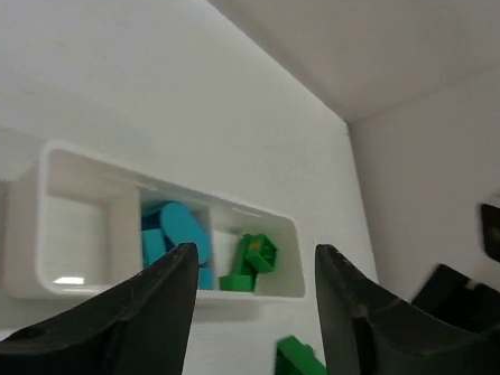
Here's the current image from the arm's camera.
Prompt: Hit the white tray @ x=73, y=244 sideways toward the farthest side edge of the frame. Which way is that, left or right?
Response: Right.

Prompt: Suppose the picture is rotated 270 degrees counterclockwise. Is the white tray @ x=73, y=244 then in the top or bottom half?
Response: Top.

